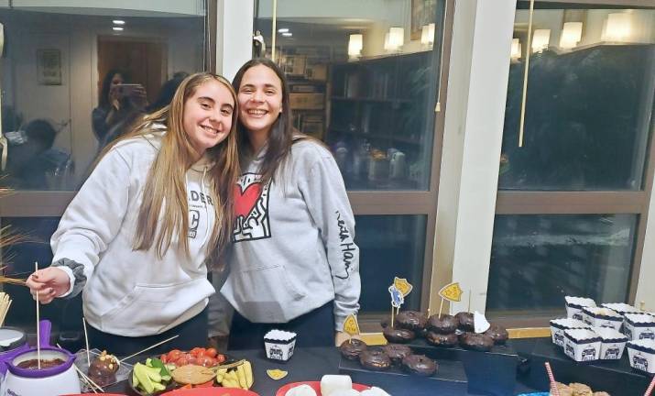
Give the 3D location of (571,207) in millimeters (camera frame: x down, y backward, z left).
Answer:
(45, -2557, -1134)

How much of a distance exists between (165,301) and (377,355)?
0.62 metres

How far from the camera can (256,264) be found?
1682 mm

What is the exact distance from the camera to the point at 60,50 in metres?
2.00

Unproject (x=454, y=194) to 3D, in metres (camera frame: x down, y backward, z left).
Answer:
(-0.01, -2.37, -0.55)

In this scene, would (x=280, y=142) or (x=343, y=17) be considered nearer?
(x=280, y=142)

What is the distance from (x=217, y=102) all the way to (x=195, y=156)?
0.18 meters

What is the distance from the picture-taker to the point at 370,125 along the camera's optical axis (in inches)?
94.0

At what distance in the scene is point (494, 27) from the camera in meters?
2.24

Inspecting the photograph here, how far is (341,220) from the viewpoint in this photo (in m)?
1.71

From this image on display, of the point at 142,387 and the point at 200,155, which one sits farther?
the point at 200,155

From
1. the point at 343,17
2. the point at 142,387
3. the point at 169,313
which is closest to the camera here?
the point at 142,387

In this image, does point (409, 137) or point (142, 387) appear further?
point (409, 137)

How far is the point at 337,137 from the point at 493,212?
2.46 ft

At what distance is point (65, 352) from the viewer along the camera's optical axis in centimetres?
114

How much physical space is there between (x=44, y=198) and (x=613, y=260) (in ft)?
8.49

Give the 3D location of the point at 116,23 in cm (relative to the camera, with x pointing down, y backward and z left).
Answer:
(-64, -203, 78)

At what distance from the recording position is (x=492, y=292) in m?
2.66

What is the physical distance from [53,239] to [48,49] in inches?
35.5

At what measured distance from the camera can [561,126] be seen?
253 centimetres

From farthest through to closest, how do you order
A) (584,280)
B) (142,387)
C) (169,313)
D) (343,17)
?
(584,280) → (343,17) → (169,313) → (142,387)

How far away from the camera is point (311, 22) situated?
7.36ft

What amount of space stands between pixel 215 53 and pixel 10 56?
2.37 ft
